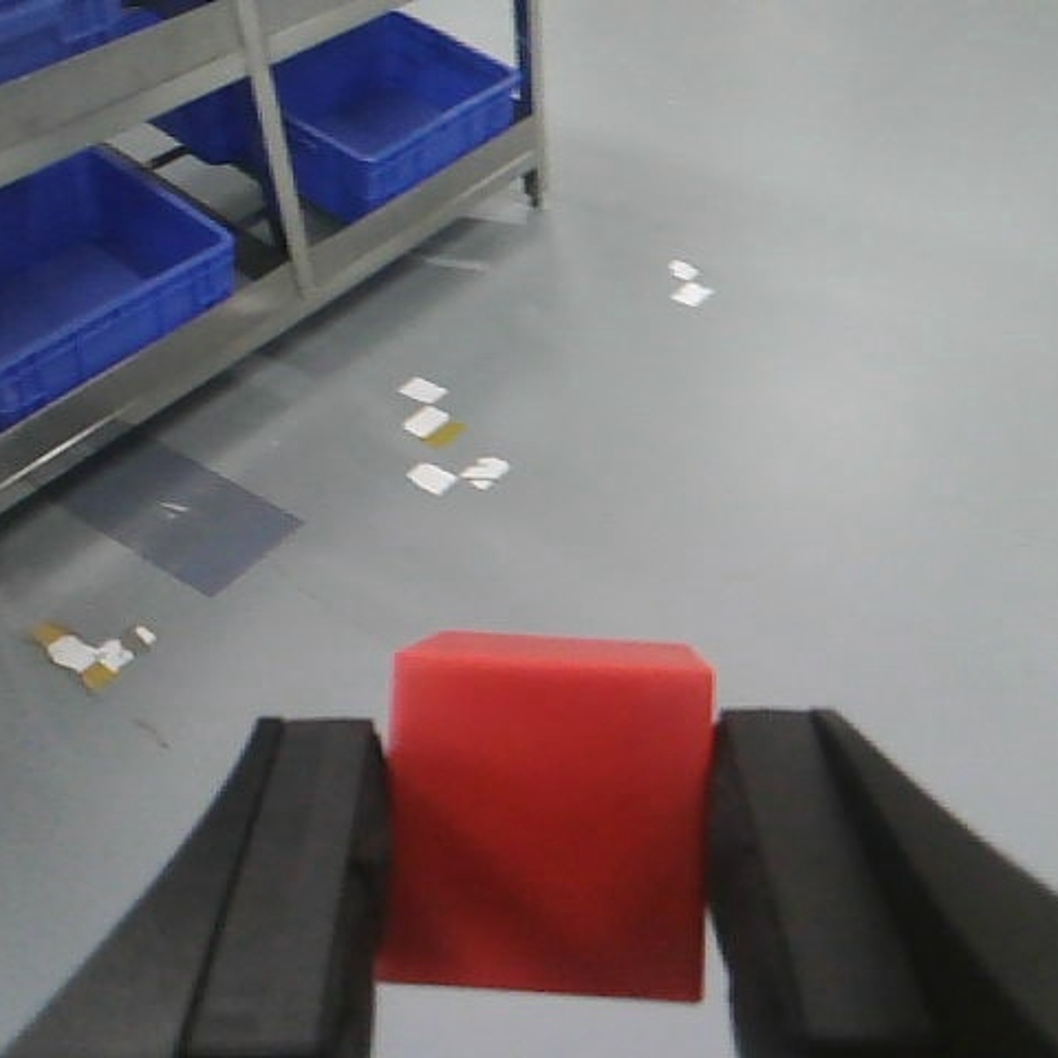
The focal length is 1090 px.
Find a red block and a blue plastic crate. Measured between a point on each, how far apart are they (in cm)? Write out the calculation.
Red block: pixel (547, 759), depth ≈ 11.3 cm
Blue plastic crate: pixel (7, 298), depth ≈ 178.6 cm
Gap across the image ≈ 93.1 cm
Depth gap = 178.6 - 11.3 = 167.3 cm
Straight-line distance = √(gap across the image² + depth gap²) = √(93.1² + 167.3²) = 191.5 cm
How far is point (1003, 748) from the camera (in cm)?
117.7
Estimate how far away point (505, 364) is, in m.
1.79
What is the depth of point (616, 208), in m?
2.27
